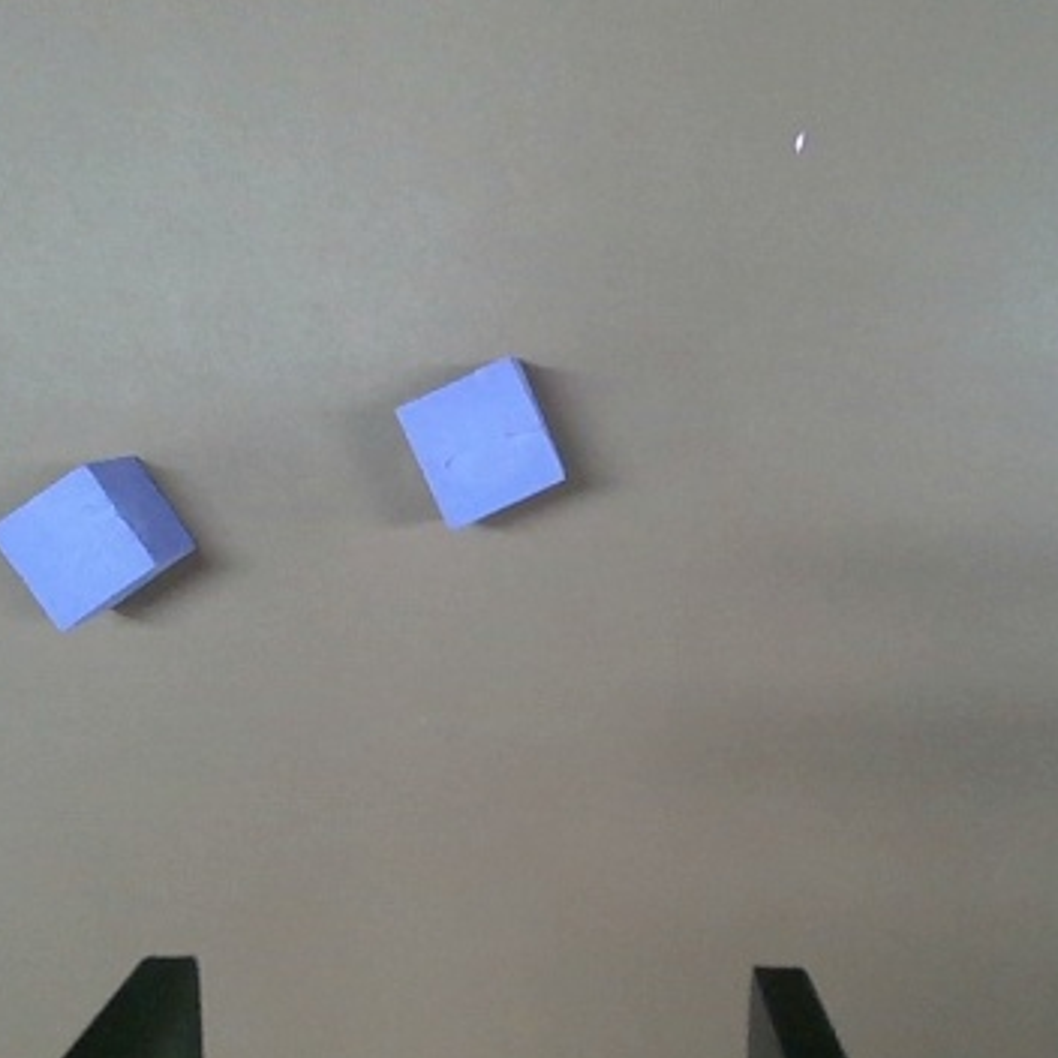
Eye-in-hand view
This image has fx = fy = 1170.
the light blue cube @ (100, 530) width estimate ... 7.7 cm
